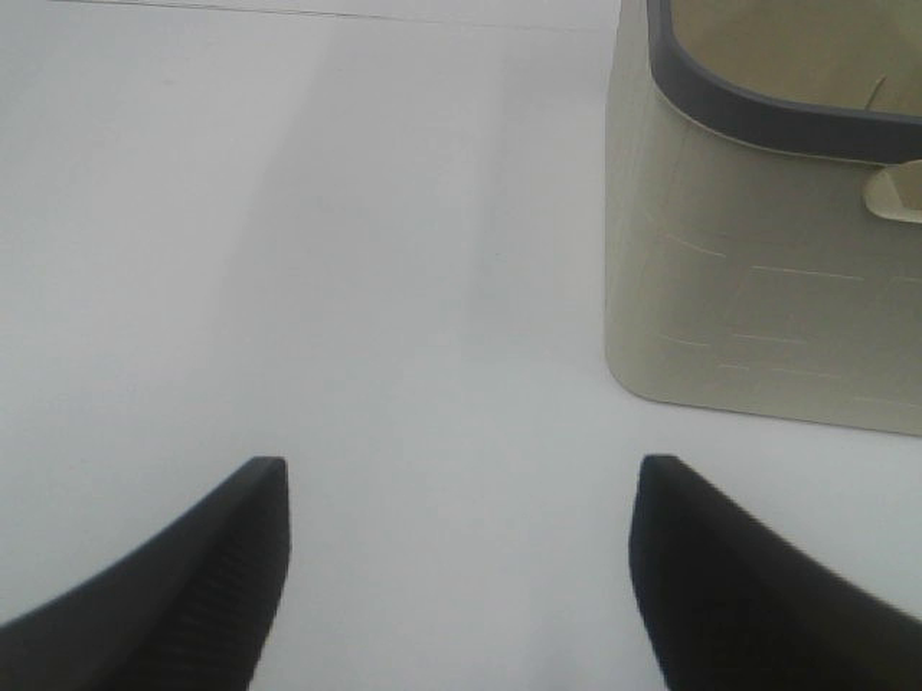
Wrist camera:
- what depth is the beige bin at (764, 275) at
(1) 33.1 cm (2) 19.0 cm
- (1) 33.1 cm
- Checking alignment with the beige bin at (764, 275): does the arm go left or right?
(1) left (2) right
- (2) right
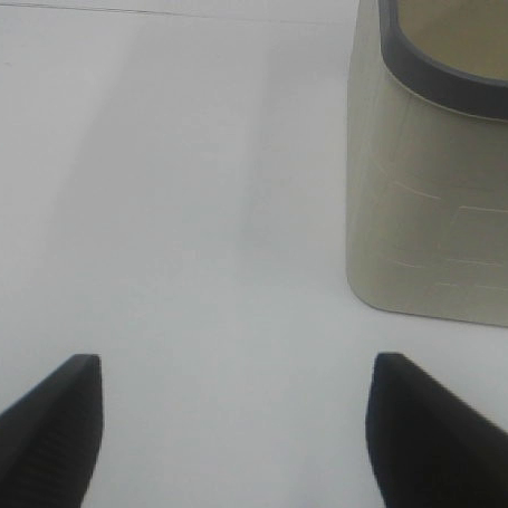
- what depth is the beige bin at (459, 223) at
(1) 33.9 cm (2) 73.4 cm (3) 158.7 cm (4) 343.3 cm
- (1) 33.9 cm
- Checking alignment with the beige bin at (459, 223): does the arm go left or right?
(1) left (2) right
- (2) right
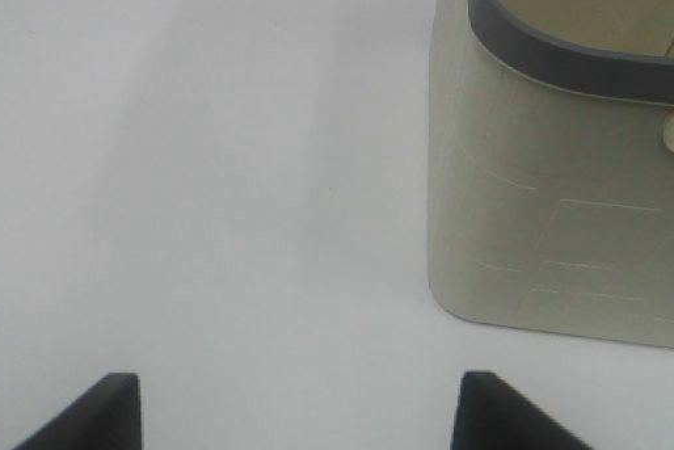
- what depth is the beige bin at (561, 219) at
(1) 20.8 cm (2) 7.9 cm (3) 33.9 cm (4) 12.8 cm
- (3) 33.9 cm
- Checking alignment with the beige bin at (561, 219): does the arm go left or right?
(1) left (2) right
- (2) right
